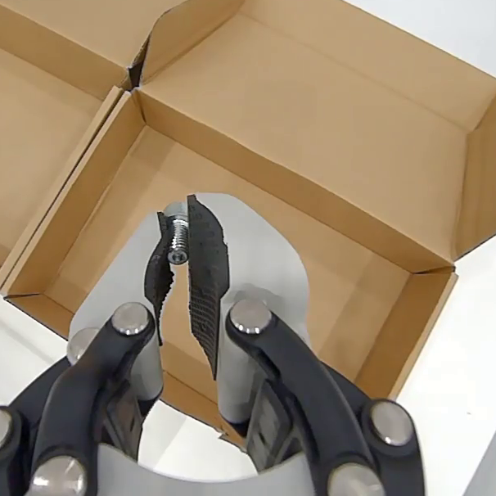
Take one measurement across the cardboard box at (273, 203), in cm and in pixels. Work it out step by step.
Actual size ≈ 32.2 cm
Edge pixels: (116, 105), (440, 308)
Size in pixels = √((440 - 116)² + (308 - 105)²) = 382 px
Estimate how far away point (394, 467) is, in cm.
6.3
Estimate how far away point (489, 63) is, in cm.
110.3
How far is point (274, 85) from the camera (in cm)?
38.8
